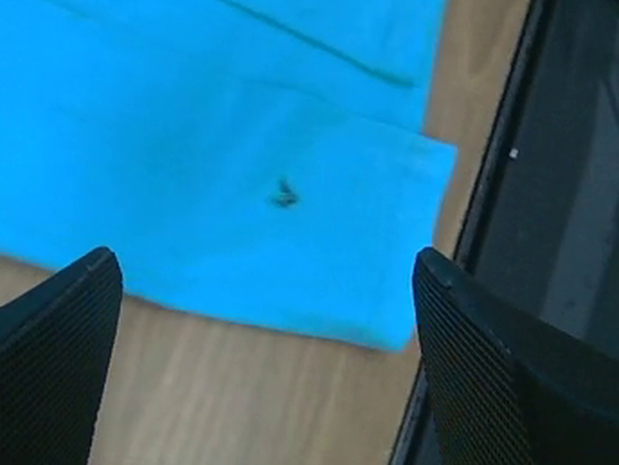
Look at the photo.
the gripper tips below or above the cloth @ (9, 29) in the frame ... below
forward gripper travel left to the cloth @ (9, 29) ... 5 inches
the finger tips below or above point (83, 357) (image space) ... above
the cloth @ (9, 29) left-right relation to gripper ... left
